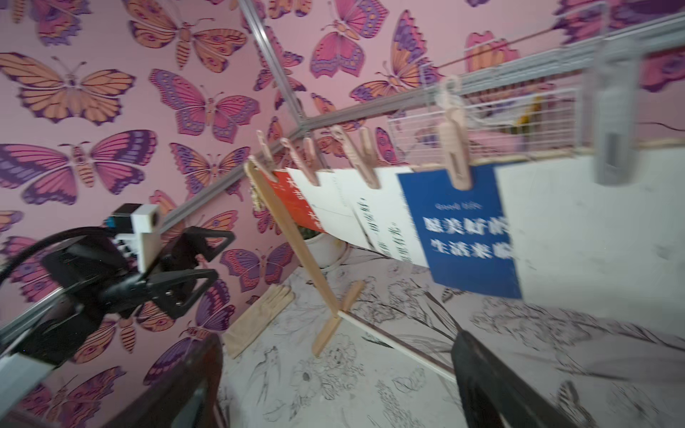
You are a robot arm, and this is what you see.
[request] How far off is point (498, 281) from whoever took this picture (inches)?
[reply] 9.2 in
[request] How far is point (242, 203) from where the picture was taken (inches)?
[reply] 32.5 in
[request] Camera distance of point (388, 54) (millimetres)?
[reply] 572 mm
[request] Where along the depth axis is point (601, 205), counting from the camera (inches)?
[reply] 6.1 in
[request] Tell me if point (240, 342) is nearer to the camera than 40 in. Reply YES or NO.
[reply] YES
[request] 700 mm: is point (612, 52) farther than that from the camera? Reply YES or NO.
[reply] NO
